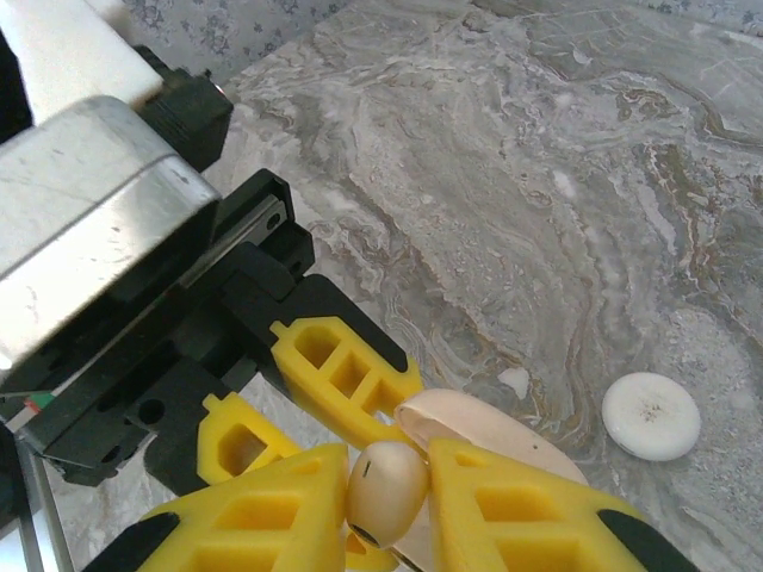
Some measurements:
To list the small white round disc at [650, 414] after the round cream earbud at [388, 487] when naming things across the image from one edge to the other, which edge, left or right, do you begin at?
left

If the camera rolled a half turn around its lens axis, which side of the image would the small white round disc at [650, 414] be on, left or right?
left

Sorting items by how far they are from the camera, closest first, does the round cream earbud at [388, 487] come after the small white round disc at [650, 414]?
no

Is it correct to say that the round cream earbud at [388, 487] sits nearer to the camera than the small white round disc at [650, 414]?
yes

